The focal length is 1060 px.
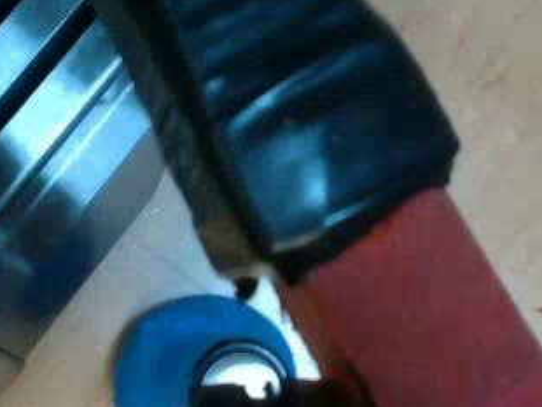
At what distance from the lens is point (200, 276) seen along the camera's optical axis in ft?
0.979

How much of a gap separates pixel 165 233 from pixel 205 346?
0.036 metres

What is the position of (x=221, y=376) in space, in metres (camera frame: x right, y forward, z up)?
(-0.013, 0.282, -0.046)

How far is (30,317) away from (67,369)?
0.030 m

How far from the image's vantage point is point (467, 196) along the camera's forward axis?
0.319 m

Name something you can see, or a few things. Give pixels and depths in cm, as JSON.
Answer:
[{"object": "blue tamper", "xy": [165, 376], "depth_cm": 27.7}]

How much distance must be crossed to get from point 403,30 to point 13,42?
12.8 cm

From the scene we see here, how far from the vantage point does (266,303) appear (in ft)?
0.965

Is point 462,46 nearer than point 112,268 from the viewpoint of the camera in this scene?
No

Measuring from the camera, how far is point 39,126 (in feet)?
0.790

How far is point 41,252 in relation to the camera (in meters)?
0.249

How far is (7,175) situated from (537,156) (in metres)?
0.166

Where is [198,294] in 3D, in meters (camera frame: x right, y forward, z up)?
(-0.020, 0.293, -0.025)

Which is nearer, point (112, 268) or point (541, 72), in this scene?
point (112, 268)

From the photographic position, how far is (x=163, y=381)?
0.909 feet

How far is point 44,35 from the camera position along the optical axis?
0.801 feet

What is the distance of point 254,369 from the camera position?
28.6cm
